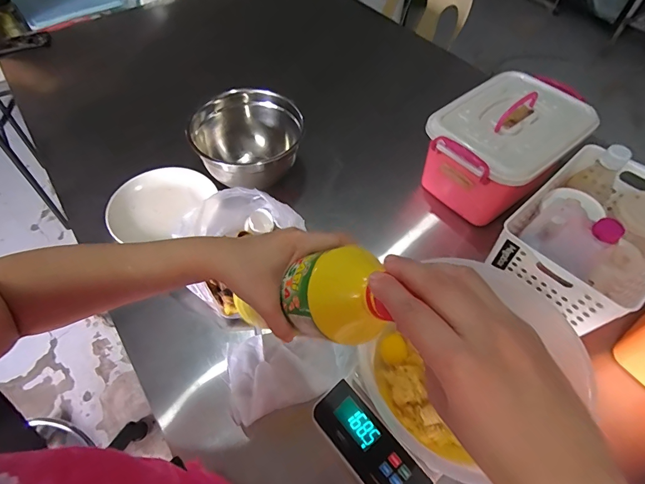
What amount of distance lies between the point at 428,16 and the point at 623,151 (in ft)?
3.818

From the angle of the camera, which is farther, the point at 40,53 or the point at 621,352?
the point at 40,53

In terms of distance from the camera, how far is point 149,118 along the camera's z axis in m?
1.645

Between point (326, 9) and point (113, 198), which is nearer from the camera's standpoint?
point (113, 198)

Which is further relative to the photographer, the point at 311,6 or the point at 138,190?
the point at 311,6

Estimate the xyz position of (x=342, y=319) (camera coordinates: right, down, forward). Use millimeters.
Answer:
(14, 58, 288)

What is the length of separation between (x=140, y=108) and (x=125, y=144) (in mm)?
261

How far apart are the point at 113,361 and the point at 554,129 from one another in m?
1.402

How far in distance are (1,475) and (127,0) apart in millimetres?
1427

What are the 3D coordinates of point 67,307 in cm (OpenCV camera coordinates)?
(-21.9, 5.7, 31.4)

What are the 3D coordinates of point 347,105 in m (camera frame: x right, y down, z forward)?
(0.114, -0.648, 1.827)

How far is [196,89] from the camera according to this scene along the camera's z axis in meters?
1.555

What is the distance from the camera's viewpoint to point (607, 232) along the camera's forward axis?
498mm

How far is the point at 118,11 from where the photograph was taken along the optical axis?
3.810 feet

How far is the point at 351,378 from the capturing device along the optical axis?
0.516 metres

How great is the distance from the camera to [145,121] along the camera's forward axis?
5.458ft

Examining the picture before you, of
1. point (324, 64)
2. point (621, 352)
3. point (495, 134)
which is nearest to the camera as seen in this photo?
point (621, 352)

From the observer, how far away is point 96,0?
118.5 cm

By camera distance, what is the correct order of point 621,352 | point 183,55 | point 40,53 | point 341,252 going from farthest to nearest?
point 183,55 → point 40,53 → point 621,352 → point 341,252

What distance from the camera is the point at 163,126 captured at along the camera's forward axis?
1.705 meters

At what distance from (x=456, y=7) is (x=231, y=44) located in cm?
83.3

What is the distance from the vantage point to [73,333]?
1322 mm

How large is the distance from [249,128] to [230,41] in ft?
3.038
